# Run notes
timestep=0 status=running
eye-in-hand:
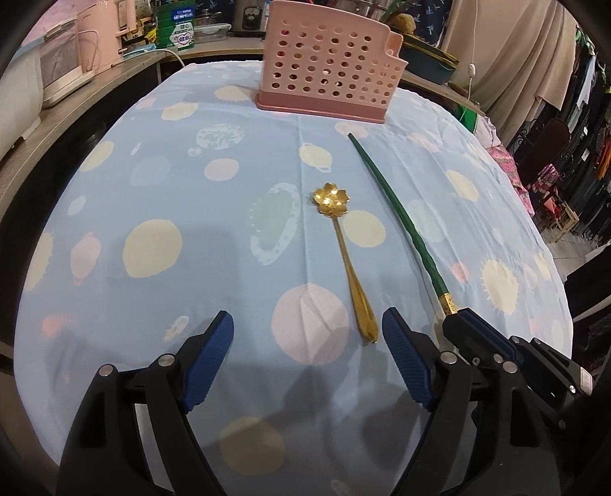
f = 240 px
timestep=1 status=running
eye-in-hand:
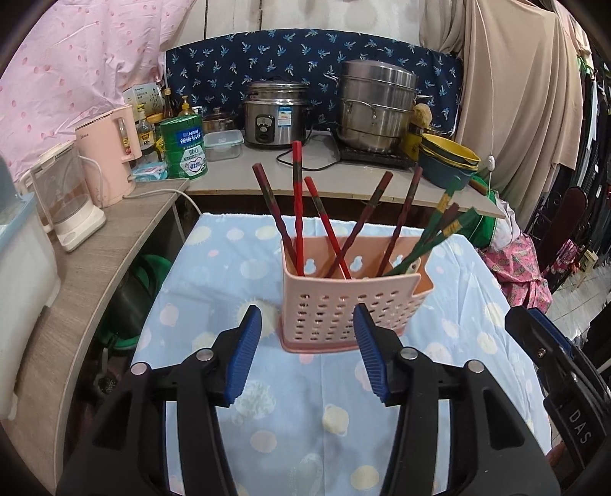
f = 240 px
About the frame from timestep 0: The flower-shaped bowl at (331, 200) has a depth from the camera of 6.8 in.
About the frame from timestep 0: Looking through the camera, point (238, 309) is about 5.0 in away.
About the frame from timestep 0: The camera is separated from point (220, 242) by 5.8 in.
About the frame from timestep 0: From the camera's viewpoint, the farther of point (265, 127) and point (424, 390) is point (265, 127).
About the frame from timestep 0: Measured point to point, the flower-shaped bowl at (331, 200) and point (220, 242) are 3.4 in apart.
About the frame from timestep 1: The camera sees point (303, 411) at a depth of 9.1 in.
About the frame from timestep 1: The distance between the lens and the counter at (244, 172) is 25.8 in.
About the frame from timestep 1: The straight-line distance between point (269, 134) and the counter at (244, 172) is 8.3 in.
